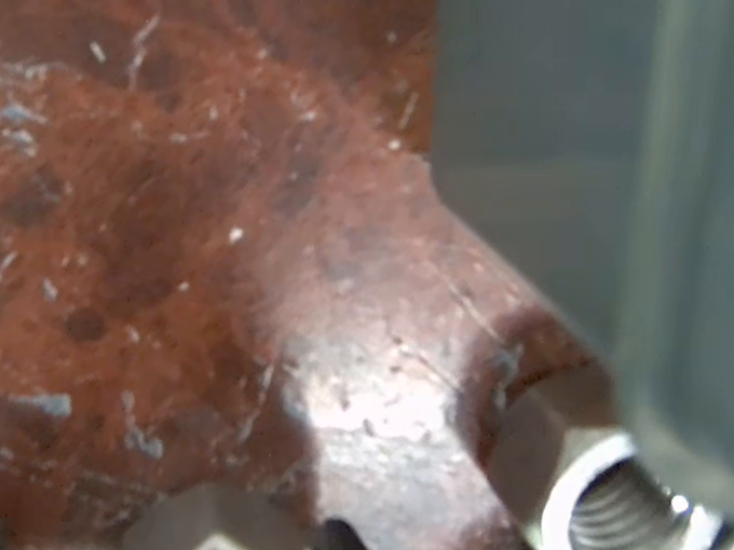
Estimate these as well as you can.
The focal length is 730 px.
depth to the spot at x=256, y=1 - 79mm.
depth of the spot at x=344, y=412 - 103mm.
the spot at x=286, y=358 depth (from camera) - 97mm.
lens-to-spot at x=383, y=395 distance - 104mm.
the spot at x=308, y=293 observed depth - 94mm.
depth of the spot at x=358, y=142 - 89mm.
